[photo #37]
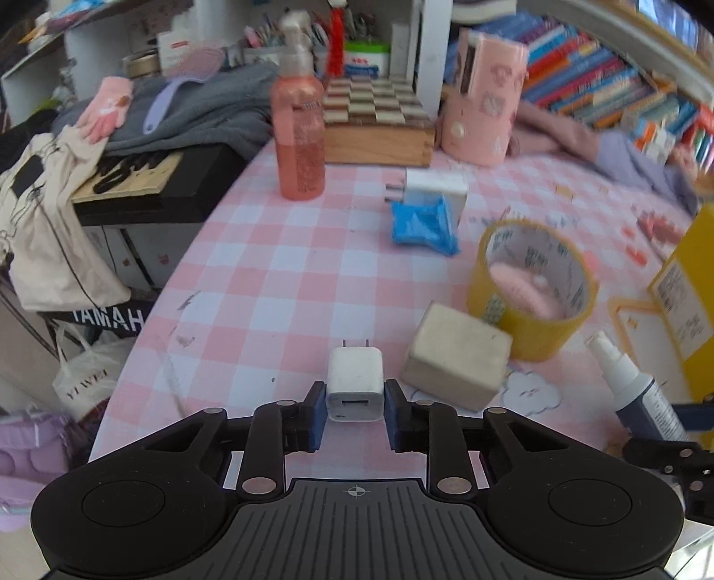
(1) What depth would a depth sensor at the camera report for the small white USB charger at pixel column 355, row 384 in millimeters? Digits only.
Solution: 133
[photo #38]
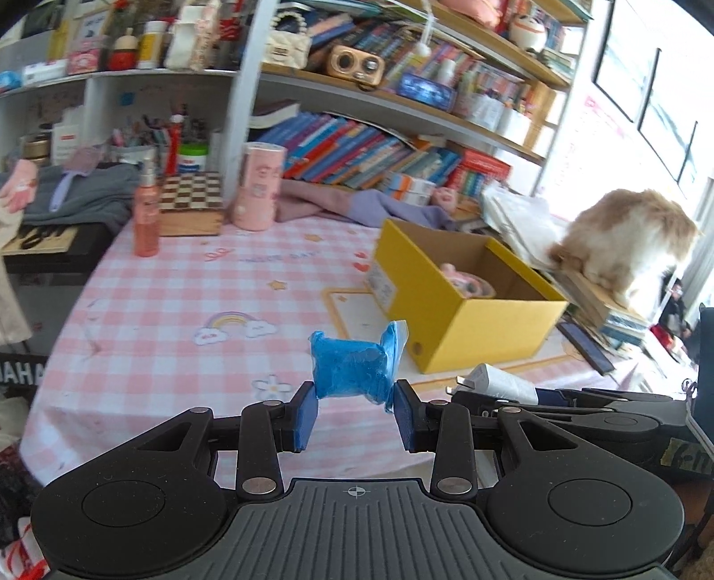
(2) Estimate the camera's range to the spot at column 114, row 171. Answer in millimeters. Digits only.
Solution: 509
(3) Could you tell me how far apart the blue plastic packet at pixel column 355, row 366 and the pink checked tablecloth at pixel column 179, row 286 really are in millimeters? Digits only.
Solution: 371
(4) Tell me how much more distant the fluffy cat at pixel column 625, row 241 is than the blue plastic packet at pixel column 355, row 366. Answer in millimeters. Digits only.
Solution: 394
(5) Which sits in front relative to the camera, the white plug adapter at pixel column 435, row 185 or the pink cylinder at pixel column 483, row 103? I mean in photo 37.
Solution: white plug adapter
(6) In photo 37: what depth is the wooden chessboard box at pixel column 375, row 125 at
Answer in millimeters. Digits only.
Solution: 305
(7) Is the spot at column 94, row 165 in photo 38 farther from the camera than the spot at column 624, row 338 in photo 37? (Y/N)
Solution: Y
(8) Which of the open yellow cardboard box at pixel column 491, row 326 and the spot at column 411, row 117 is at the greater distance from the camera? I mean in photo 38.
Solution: spot at column 411, row 117
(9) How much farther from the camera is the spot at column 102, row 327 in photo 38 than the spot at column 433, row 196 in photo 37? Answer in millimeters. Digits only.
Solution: 66
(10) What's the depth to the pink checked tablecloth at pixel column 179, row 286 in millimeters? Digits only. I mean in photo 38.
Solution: 415
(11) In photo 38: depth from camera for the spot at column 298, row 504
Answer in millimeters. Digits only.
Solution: 54
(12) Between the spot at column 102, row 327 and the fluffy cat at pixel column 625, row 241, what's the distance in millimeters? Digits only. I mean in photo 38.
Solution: 925
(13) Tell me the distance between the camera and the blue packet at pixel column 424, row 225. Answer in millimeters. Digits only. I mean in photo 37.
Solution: 241
